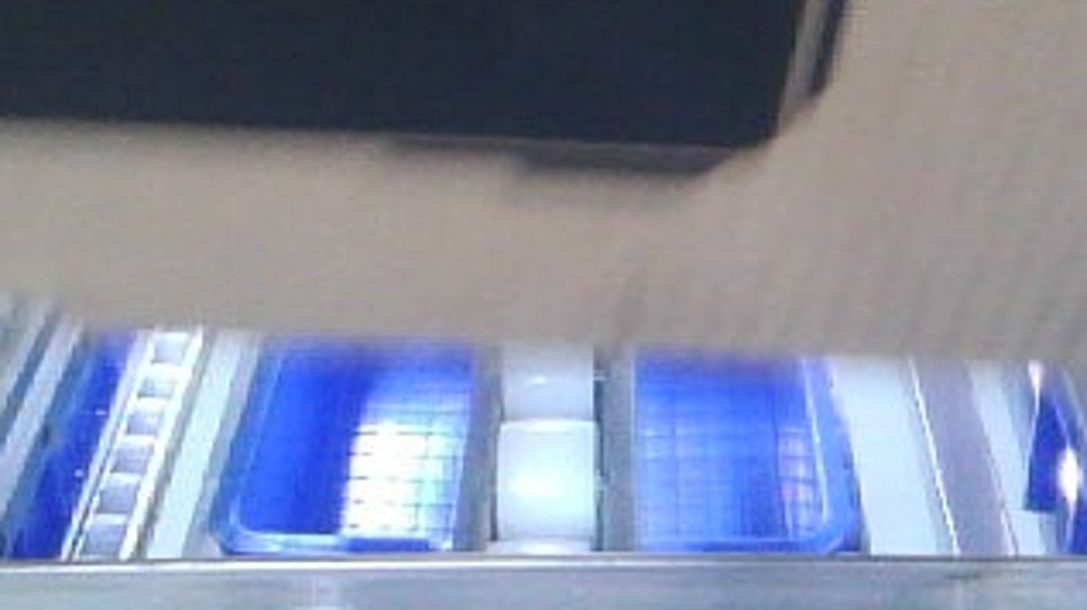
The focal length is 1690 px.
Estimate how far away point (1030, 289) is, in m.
0.25
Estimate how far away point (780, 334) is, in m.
0.26
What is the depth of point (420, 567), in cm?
31.3
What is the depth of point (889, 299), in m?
0.25
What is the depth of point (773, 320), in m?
0.26
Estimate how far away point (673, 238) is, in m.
0.24
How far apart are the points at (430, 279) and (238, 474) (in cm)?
67.2
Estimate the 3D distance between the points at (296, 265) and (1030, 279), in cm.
10.8
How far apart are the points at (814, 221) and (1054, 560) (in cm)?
11.1
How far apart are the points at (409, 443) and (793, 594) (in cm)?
84.3
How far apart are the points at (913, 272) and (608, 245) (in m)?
0.04
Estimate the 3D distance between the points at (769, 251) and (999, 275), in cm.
3.5
